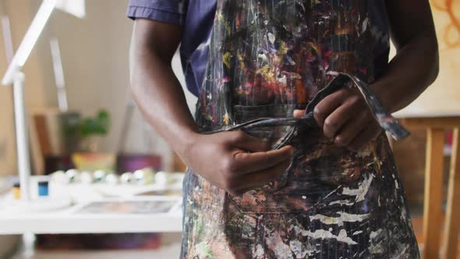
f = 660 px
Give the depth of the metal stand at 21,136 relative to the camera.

It's about 194 cm away.

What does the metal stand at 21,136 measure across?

I'd say 3 cm.

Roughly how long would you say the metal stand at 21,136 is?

Around 38 cm long.

